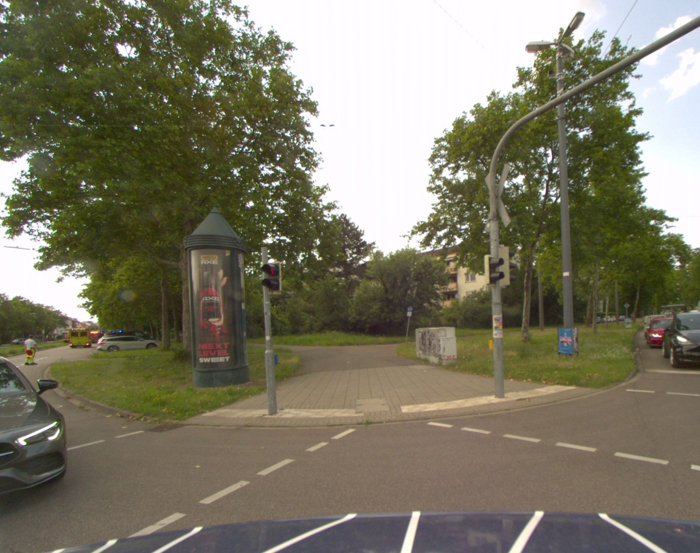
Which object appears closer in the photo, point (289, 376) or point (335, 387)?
point (335, 387)

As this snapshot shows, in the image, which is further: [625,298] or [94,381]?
[625,298]

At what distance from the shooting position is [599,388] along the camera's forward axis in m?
7.18

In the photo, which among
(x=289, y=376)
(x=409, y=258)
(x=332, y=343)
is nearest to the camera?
(x=289, y=376)

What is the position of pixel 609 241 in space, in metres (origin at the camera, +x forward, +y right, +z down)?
(24.01, 18.84, -2.72)

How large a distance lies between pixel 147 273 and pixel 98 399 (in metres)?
28.6

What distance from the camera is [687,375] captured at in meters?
8.20

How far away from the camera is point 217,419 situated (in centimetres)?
778

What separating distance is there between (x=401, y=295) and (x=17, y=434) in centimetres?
2898

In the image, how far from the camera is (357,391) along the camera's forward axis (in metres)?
9.78

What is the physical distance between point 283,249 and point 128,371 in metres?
8.08

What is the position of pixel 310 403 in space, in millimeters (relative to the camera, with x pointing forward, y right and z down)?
(8667, -894, 3022)

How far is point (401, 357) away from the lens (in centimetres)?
1774

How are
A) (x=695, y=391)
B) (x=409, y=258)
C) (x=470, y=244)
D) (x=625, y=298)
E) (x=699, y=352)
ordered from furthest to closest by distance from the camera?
1. (x=625, y=298)
2. (x=409, y=258)
3. (x=470, y=244)
4. (x=699, y=352)
5. (x=695, y=391)

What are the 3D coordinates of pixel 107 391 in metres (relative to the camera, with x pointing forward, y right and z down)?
(11.76, -6.92, 3.43)

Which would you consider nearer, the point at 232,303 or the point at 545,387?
the point at 545,387

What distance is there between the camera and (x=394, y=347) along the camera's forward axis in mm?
24730

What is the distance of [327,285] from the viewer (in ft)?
129

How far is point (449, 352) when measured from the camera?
42.7ft

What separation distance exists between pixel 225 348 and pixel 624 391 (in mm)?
10543

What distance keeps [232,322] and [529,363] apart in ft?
31.4

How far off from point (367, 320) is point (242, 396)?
80.8 feet

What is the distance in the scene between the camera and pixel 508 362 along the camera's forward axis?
478 inches
